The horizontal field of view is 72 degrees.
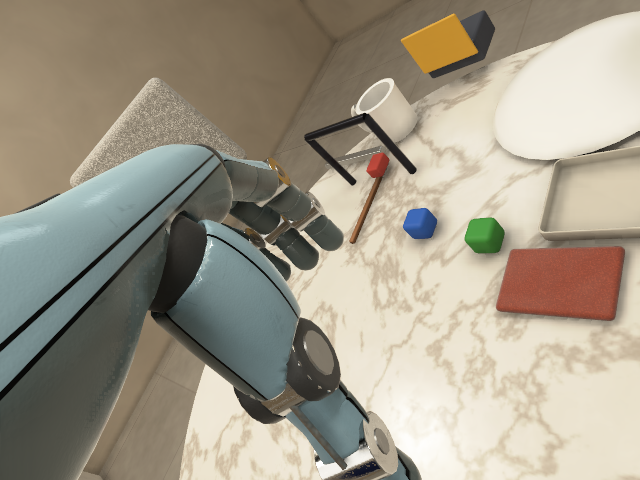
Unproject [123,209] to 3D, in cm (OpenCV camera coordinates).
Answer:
(-4.0, -0.6, 9.1)

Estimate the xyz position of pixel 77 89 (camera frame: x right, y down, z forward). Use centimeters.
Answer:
(-142.9, -88.7, 261.7)

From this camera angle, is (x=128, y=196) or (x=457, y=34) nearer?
(x=128, y=196)

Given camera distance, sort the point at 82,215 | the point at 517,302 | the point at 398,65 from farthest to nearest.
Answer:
the point at 398,65 > the point at 517,302 > the point at 82,215

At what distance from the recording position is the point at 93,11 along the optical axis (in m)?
2.692

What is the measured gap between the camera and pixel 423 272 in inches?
26.82

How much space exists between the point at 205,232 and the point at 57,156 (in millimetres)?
2874

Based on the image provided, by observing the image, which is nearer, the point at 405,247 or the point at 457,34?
the point at 405,247

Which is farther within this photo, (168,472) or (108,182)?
(168,472)

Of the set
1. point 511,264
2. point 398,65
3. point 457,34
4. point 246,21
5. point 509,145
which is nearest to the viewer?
point 511,264

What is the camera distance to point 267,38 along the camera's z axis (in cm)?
351.7

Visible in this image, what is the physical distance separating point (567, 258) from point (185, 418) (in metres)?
2.241

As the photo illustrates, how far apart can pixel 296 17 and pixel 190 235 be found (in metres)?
4.067

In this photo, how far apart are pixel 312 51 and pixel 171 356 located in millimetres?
2708

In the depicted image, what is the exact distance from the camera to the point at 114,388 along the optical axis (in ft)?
0.237

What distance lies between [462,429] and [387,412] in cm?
10.9

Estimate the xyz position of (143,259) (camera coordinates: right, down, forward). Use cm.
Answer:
(-3.5, 0.4, 8.8)

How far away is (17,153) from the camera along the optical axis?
94.98 inches

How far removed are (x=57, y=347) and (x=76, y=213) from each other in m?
0.031

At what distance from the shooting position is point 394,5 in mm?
3443

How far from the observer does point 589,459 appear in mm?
412

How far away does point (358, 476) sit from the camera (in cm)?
12.7

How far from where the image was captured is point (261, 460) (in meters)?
0.695
